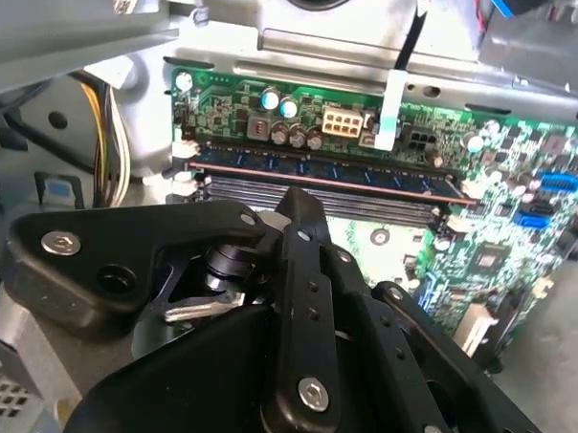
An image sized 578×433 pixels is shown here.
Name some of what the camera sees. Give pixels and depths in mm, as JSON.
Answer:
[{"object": "ram", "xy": [322, 174], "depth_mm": 178}]

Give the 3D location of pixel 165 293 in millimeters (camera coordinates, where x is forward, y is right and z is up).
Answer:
(94, -31, -19)

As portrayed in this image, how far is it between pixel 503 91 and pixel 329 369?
0.619 feet

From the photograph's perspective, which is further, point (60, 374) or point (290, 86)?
point (290, 86)

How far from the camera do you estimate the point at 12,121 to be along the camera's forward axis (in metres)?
0.20

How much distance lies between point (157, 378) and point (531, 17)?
0.590ft

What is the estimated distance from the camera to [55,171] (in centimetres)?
21.9

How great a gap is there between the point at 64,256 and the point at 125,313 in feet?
0.05

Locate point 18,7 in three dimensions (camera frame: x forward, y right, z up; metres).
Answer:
(0.077, -0.055, 0.043)

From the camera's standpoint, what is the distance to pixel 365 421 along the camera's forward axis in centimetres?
6.9

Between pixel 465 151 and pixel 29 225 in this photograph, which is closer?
pixel 29 225

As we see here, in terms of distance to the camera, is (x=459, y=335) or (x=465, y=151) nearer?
(x=465, y=151)

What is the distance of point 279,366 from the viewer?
6.5 cm

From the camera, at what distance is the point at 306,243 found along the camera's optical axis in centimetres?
11.5

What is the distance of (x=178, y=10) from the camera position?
0.17 meters

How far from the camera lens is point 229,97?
0.19 metres

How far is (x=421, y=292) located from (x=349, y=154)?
4.16 inches

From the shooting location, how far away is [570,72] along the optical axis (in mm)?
129
